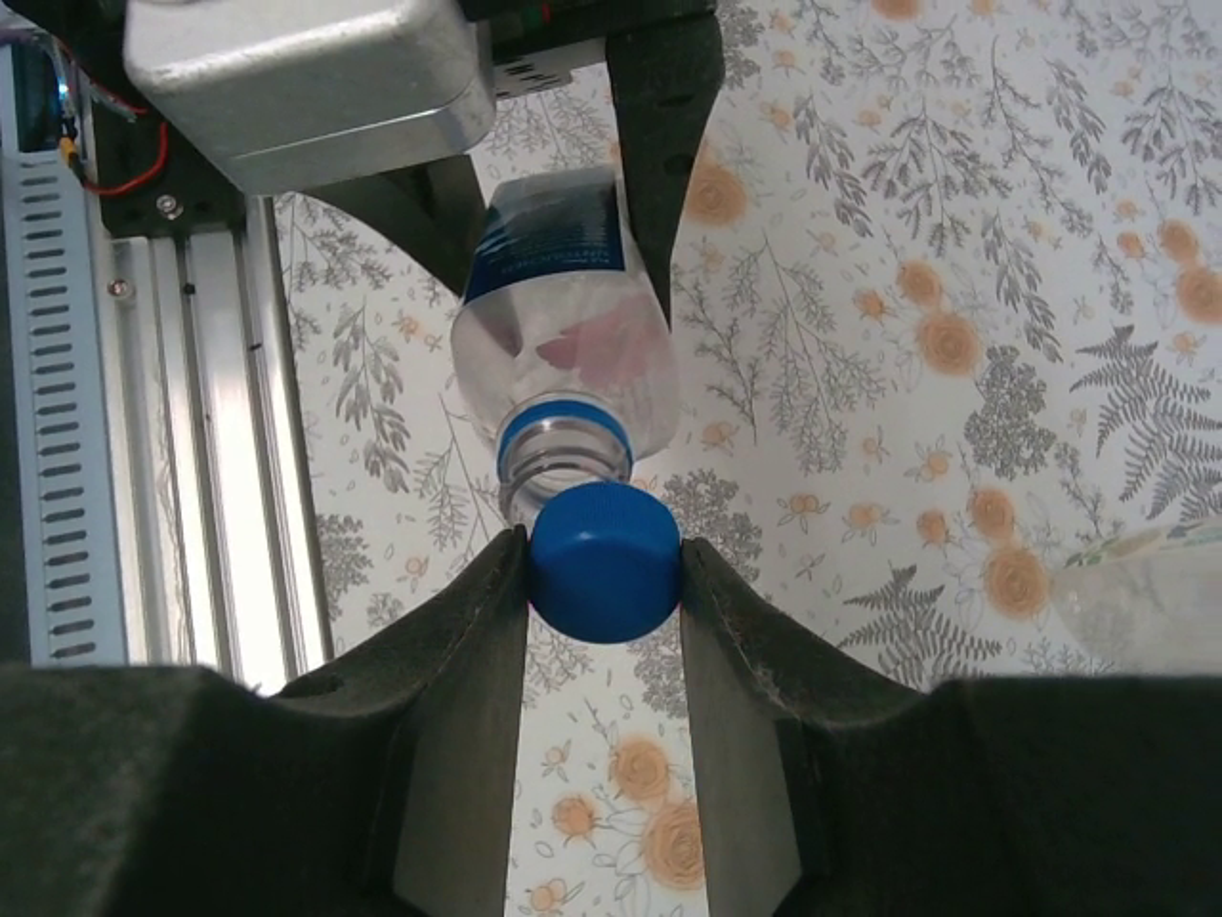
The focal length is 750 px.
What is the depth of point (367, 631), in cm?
37.3
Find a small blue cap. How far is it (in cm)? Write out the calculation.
Pixel: (604, 543)
Opposite edges: (604, 482), (604, 642)
Apparent size = 642 - 482 = 160 px
True size: about 3.1 cm
Depth = focal length * true size / apparent size = 750 * 3.1 / 160 = 14.5 cm
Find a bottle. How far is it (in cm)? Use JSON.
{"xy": [1138, 597], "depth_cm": 43.6}
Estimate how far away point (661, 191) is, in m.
0.190
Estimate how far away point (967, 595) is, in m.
0.422
